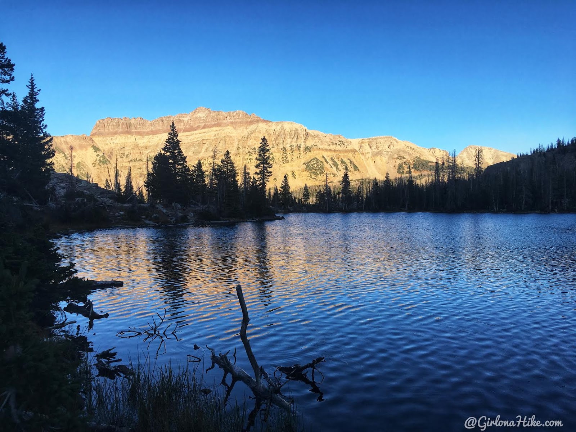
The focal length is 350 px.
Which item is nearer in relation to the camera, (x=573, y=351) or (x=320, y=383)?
(x=320, y=383)

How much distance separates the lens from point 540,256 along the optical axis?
37094mm

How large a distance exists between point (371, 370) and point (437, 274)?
62.8ft

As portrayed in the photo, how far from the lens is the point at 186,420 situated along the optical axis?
8.11 m

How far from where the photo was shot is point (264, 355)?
13.9 m

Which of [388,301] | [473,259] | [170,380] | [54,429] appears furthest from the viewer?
[473,259]

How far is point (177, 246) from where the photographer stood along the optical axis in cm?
5000

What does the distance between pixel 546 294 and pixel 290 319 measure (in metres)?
16.9

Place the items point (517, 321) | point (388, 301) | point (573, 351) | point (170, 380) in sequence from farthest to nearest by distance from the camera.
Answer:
point (388, 301), point (517, 321), point (573, 351), point (170, 380)

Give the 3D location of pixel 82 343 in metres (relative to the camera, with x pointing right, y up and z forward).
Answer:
(-8.57, -5.35, 14.65)

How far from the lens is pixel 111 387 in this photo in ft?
34.3

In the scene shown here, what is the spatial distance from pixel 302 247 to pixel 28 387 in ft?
143

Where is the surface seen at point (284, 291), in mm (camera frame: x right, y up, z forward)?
(-269, -5364, 24922)

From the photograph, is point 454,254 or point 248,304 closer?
point 248,304

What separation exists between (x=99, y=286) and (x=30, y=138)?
55.3 metres

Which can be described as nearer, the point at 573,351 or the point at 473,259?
the point at 573,351

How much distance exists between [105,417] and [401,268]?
28092mm

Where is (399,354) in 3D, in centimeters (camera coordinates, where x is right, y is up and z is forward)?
(437, -543, 1377)

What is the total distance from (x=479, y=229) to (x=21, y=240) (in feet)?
245

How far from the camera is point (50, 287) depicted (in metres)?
14.9

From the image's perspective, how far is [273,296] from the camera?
23.6 m

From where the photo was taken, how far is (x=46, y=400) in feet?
20.5

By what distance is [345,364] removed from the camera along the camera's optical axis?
42.6 ft
